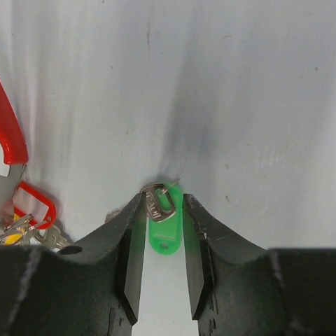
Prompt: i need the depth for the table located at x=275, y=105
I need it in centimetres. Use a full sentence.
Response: The distance from the camera to the table located at x=275, y=105 is 16.1 centimetres.

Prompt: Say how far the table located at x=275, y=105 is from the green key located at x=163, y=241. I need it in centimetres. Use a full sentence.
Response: The Euclidean distance from the table located at x=275, y=105 to the green key located at x=163, y=241 measures 11.2 centimetres.

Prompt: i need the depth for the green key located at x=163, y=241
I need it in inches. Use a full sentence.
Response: The z-distance from the camera to the green key located at x=163, y=241 is 7.3 inches.

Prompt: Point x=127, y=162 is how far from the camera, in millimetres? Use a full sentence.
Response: In camera coordinates, point x=127, y=162 has a depth of 184 millimetres.

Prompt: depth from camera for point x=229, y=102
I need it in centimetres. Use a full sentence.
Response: From the viewpoint of this photo, point x=229, y=102 is 16.6 centimetres away.

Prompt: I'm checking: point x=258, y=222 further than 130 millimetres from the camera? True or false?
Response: true

